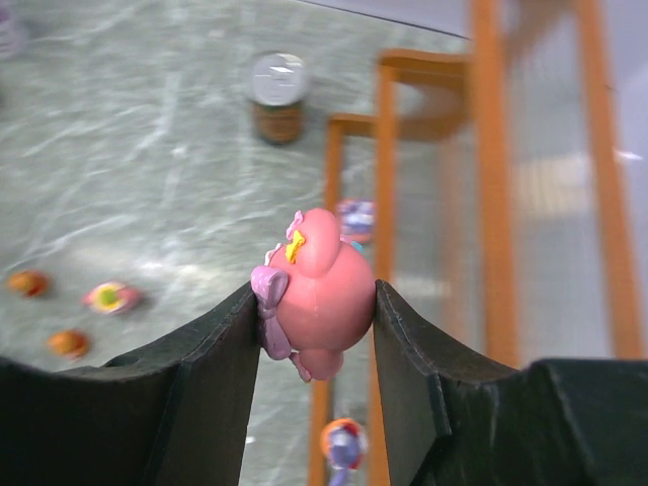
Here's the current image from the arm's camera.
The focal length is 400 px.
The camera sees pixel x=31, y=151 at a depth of 21 in.
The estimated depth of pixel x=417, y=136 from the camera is 22 in.
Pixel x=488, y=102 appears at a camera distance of 11 in.
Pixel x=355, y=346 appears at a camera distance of 20 in.
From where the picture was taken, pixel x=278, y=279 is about 5 in away.
